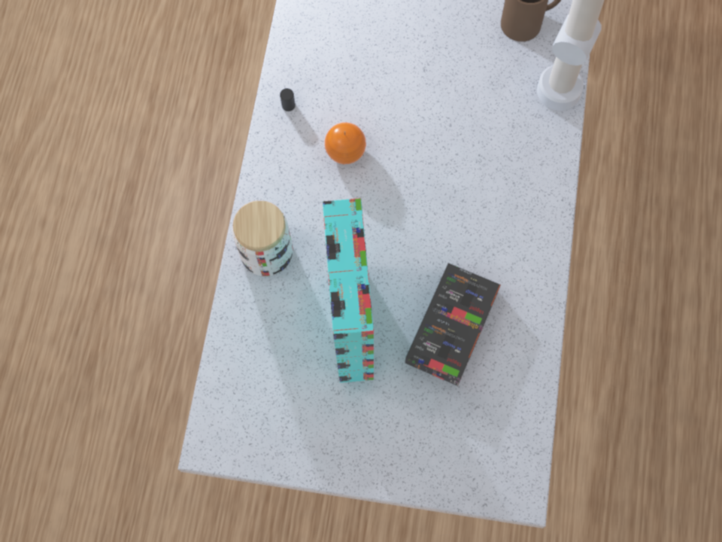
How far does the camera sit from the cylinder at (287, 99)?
About 174 cm.
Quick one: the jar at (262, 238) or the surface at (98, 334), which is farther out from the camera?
The surface at (98, 334).
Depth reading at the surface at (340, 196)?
About 172 cm.
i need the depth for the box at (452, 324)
About 161 cm.
